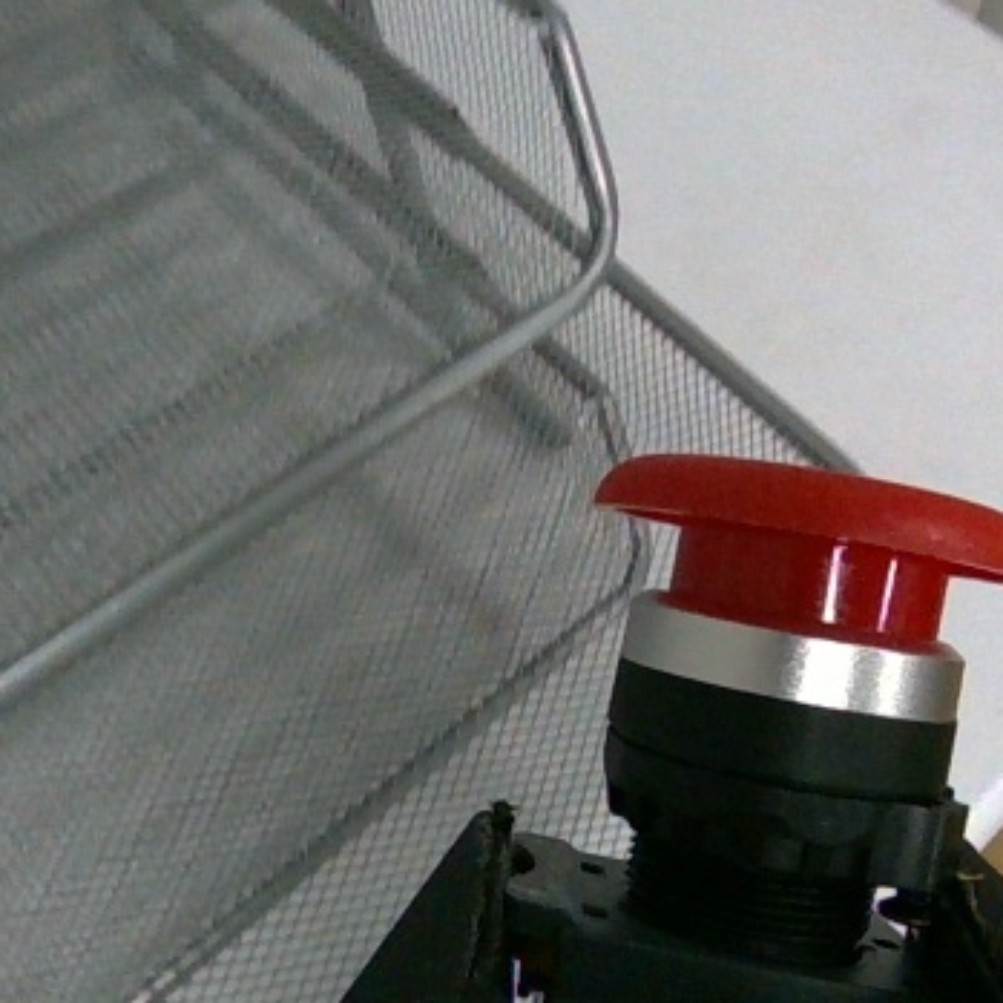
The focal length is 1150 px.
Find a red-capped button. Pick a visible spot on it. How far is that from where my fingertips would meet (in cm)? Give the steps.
Where the fingertips would meet: pixel (694, 821), depth ≈ 10.2 cm
Red-capped button: pixel (803, 550), depth ≈ 8.6 cm
Ahead = object depth − fingertip depth = 8.6 − 10.2 = -1.6 cm
Right of the fingertips ≈ 0.7 cm
Down from the fingertips ≈ -2.4 cm
Straight-line distance = √(ahead² + right² + down²) = √((-1.6)² + 0.7² + (-2.4)²) = 3.0 cm
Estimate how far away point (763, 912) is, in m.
0.086
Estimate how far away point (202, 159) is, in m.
0.412
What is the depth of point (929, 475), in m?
0.403
